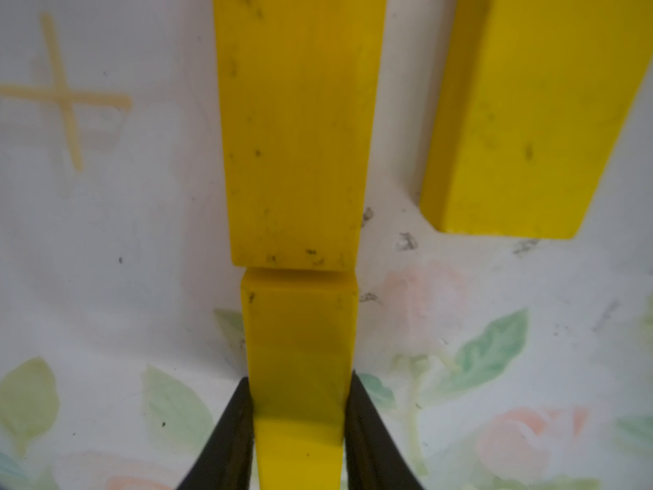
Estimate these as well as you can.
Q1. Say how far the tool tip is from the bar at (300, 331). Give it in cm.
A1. Roughly 3.7 cm.

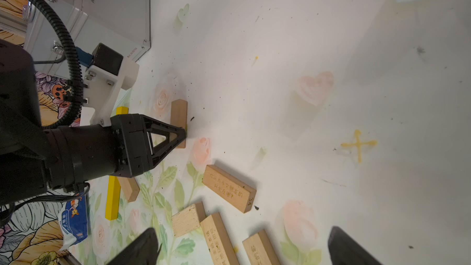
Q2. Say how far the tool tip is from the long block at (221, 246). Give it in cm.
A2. Roughly 14.2 cm.

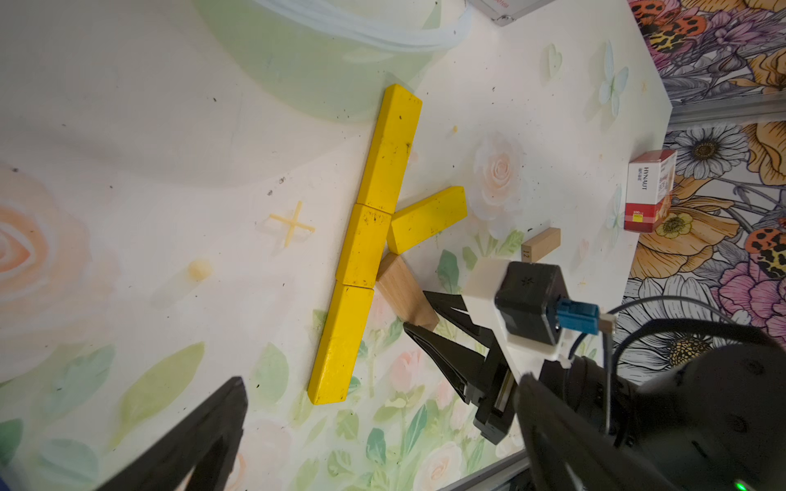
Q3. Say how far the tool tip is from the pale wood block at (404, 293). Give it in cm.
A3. Roughly 15.5 cm.

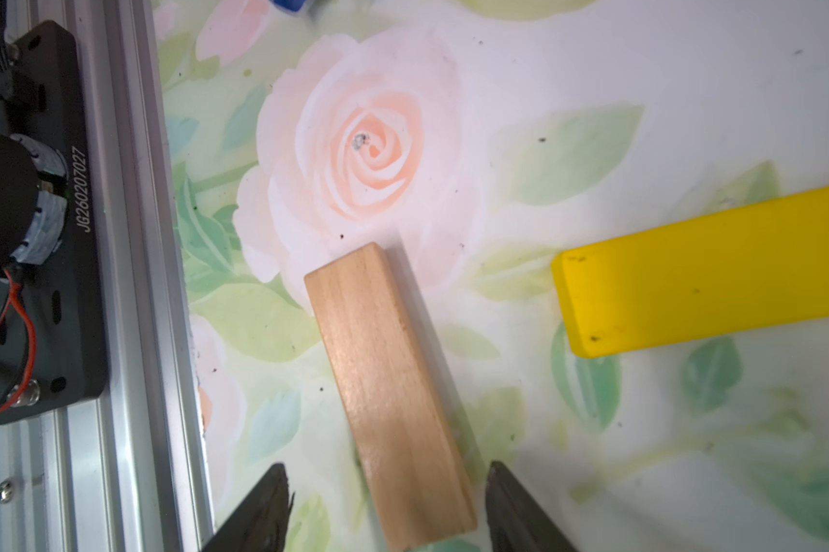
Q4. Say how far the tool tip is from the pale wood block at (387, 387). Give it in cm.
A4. Roughly 2.3 cm.

